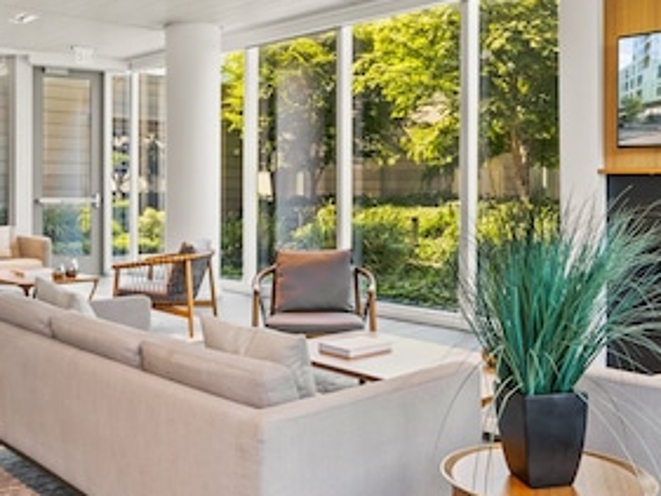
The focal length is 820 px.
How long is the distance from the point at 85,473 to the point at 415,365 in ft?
5.23

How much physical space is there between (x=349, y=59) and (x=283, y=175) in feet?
4.74

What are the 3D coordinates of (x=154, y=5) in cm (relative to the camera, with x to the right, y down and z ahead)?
(-165, -226, 740)

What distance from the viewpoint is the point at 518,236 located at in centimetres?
211

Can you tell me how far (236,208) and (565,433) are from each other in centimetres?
722

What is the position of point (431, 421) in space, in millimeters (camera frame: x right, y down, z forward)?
(307, 528, 2565)

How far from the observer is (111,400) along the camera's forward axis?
264 cm

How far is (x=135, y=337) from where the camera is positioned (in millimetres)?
2734

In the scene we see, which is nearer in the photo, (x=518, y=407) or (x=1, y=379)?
(x=518, y=407)

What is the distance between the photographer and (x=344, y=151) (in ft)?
25.3

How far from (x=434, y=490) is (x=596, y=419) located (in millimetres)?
561

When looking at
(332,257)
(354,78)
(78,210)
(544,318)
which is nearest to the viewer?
(544,318)

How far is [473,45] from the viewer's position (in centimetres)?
659

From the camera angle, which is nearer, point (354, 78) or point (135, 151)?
point (354, 78)

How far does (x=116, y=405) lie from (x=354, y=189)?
5274 mm

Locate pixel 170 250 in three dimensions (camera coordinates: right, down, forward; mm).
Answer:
(-1640, 12, 8306)

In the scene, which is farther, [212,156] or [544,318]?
[212,156]

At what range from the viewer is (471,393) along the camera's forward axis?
277 centimetres

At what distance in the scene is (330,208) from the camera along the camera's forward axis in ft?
26.0

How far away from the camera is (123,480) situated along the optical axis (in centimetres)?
260

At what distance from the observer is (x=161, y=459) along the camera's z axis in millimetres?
2412

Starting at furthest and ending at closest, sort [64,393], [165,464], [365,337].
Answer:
[365,337] > [64,393] > [165,464]

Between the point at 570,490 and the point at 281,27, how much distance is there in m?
6.92
